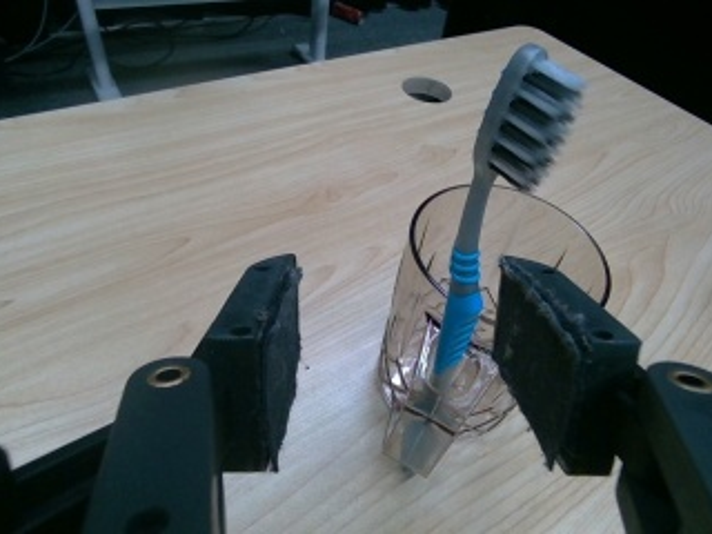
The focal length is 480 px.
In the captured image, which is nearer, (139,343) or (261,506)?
(261,506)

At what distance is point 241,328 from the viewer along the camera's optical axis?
0.246 ft

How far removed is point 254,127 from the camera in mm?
388

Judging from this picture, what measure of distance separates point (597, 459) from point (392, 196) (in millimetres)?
289

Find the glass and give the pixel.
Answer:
(483, 368)

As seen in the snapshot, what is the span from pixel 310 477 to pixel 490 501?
82 millimetres

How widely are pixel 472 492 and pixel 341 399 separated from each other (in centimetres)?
7.4

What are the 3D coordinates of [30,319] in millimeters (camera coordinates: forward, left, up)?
(249, 170, -27)

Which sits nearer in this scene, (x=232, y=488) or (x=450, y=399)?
(x=450, y=399)

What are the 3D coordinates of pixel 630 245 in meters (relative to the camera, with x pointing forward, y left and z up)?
(0.351, -0.199, 0.015)

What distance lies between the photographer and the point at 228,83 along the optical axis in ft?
1.406

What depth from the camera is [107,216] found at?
304mm

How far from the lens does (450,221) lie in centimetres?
21.5

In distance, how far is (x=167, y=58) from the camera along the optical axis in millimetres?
1713

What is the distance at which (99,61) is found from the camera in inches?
54.59

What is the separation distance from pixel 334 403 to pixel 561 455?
17.3 centimetres

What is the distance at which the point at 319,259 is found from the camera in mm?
303

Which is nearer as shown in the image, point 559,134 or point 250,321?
point 250,321
